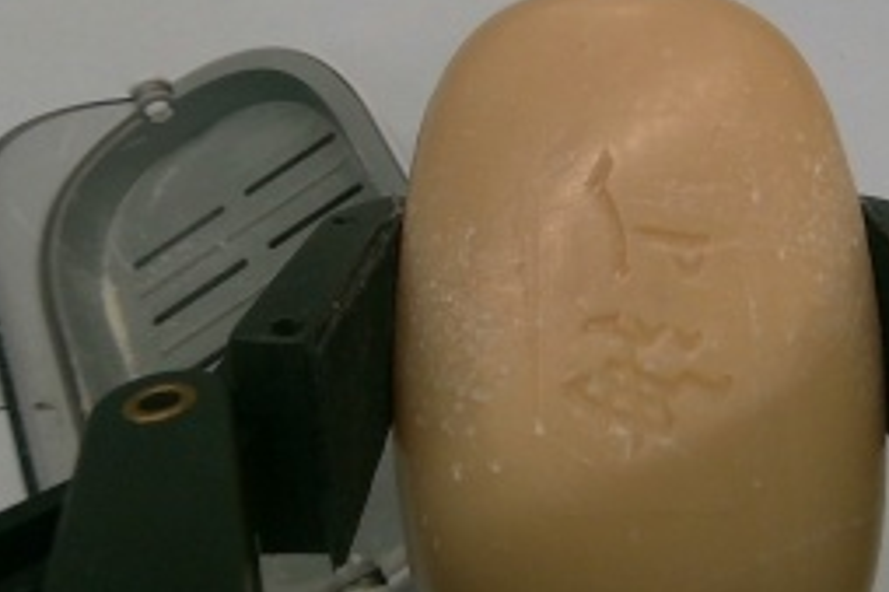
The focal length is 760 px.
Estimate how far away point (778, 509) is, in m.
0.07
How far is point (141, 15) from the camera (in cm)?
25.5
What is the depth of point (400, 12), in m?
0.26
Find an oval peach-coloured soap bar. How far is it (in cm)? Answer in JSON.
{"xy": [642, 425], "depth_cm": 7.0}
